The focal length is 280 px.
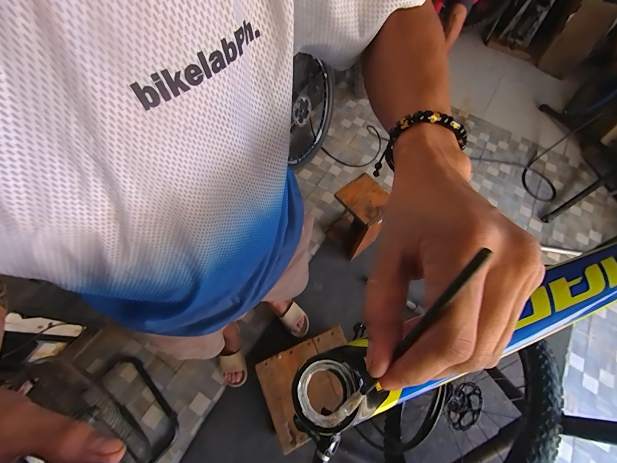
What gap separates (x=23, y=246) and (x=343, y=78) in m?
2.365

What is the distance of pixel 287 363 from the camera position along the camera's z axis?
902 mm

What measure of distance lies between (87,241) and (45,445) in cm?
12.6

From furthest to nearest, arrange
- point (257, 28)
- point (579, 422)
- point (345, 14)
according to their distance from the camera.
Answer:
1. point (579, 422)
2. point (345, 14)
3. point (257, 28)

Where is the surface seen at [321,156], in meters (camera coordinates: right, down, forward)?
(0.087, -0.508, 1.885)

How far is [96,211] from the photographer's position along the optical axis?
19.8cm

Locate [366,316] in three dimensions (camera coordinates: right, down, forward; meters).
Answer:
(0.032, 0.047, 0.155)

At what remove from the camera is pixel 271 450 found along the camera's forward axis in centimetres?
111.1

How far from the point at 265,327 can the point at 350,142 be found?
1352 millimetres

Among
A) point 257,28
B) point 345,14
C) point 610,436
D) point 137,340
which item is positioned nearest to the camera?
point 257,28

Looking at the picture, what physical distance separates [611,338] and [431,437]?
3.667 ft

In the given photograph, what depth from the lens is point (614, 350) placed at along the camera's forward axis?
4.609 ft

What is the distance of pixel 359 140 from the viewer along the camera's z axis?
195.8cm

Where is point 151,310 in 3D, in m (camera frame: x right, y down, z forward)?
(-0.207, 0.105, 0.370)

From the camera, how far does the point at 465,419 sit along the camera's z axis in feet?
2.852

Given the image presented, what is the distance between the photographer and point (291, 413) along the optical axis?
0.820 metres

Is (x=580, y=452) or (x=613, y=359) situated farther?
(x=613, y=359)

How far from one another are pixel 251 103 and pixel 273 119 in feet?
0.089

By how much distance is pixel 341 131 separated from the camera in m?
2.009

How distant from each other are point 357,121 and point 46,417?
2162 mm

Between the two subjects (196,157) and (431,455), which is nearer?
(196,157)

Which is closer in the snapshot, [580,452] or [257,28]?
[257,28]

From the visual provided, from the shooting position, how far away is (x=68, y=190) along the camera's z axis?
0.178 meters
